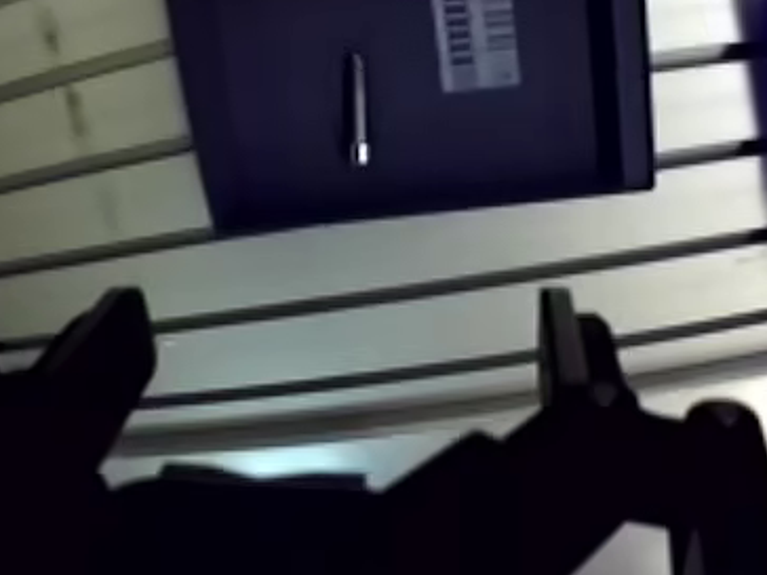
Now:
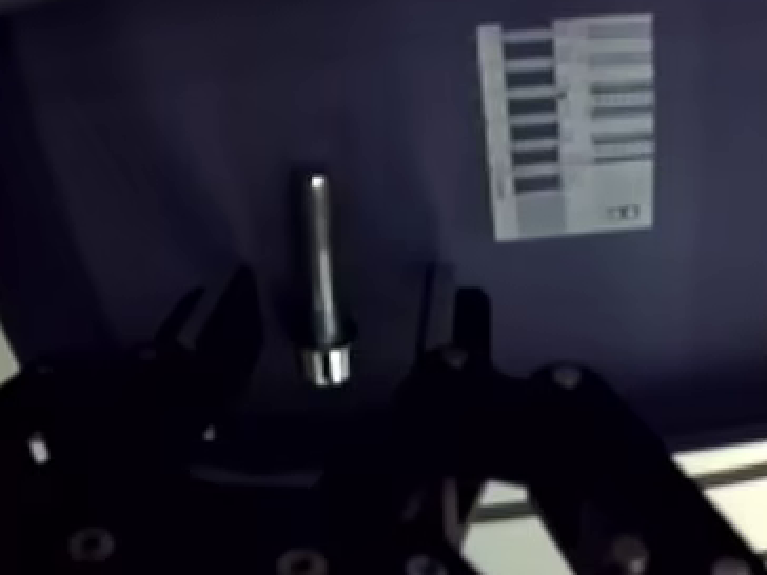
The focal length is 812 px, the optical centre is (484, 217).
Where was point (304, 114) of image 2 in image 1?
[352, 29]
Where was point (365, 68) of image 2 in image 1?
[380, 6]
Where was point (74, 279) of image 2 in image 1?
[226, 119]
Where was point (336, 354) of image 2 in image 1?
[363, 147]
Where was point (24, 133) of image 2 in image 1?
[211, 39]
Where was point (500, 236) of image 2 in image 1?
[445, 89]
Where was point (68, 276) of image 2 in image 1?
[223, 117]
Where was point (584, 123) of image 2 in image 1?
[481, 30]
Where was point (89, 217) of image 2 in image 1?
[238, 86]
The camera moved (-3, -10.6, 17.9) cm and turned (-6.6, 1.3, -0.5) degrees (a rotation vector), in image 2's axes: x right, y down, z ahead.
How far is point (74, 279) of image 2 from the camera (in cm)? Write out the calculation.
Match in image 1: (226, 119)
Lens distortion: too large to triangulate
Depth by eye ~ 18.1 cm
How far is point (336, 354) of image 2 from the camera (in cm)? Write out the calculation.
Match in image 1: (363, 147)
Lens distortion: small
Corrected for the turn = (363, 147) rotated by (6.6, -1.3, 0.5) degrees = (343, 50)
Disparity in y = 50 - 354 = -304 px
Pixels from centre = 50 - 217 = -167 px
Depth = (focal length * move down - pixels from centre * move ahead) / disparity = (812 * (-10.6) - (-167) * 17.9) / (-304) = (-8607.2 - (-2989.3)) / (-304) = -5617.9 / (-304) = 18.5 cm
